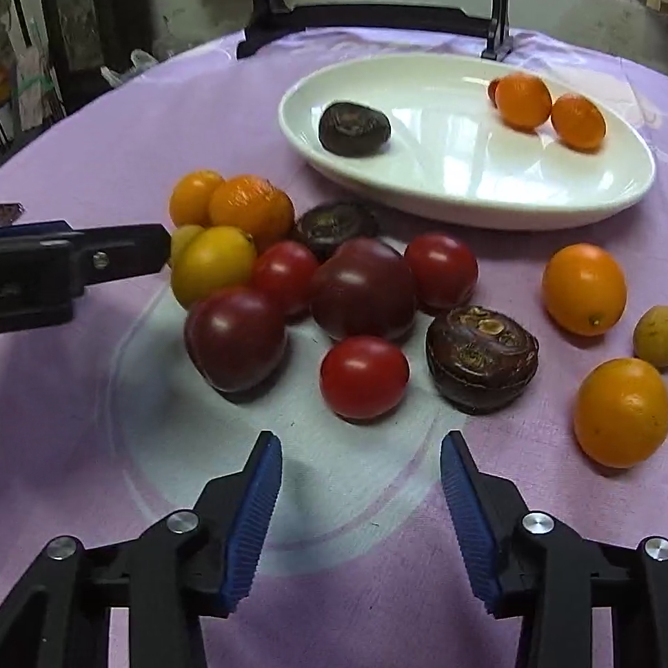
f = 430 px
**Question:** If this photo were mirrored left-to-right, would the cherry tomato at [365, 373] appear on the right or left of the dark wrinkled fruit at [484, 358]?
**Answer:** Right

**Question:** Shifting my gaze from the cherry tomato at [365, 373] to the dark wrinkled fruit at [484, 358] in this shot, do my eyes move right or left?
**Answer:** Right

